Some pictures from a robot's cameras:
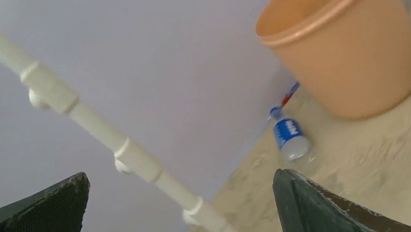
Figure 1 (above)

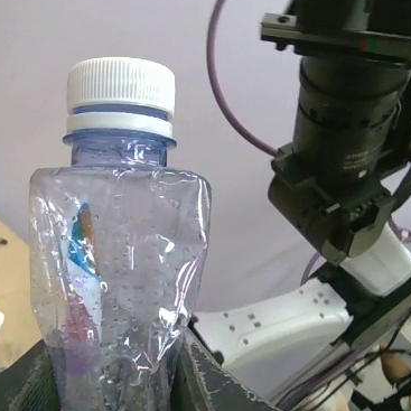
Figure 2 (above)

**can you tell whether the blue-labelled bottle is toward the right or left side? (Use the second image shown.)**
left

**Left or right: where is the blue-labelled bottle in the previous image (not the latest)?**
right

